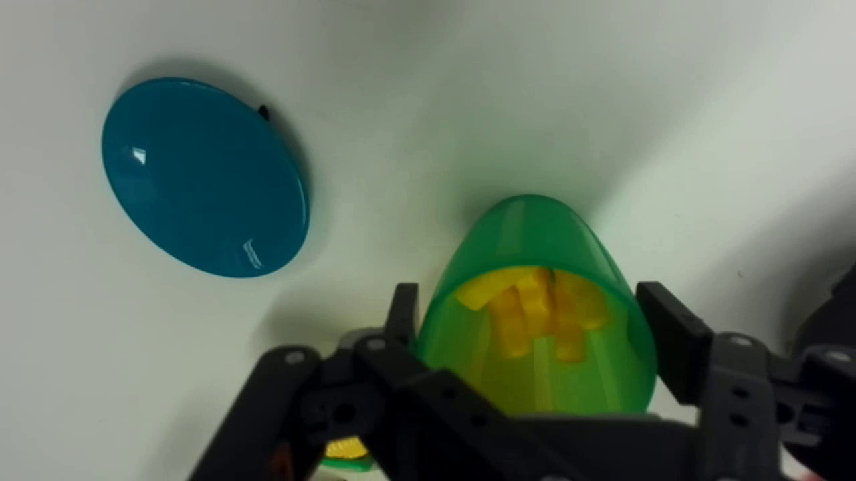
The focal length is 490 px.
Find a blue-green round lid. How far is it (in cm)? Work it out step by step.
Position in the image: (204, 176)
Endpoints: (101, 137), (309, 217)
Span in the image = √((309 − 101)² + (217 − 137)²) = 223 px
Real span ≈ 9.6 cm
Depth = focal length × real span / span in the image = 490 × 9.6 / 223 = 21.1 cm
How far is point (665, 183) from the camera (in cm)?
19.1
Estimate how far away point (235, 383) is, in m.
0.300
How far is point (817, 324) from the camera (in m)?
0.197
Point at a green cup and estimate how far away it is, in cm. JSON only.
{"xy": [535, 230], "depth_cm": 16.2}
